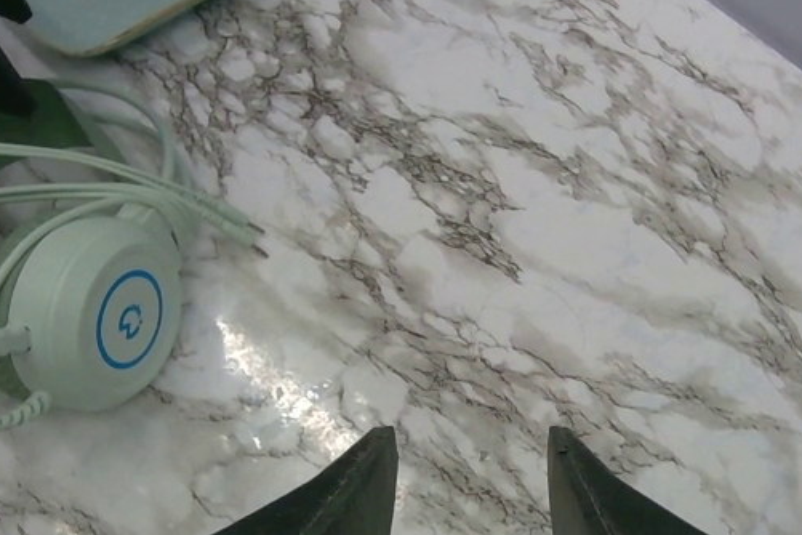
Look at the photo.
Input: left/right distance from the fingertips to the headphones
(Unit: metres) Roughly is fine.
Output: 0.18m left
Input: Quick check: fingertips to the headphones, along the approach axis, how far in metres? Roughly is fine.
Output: 0.12m
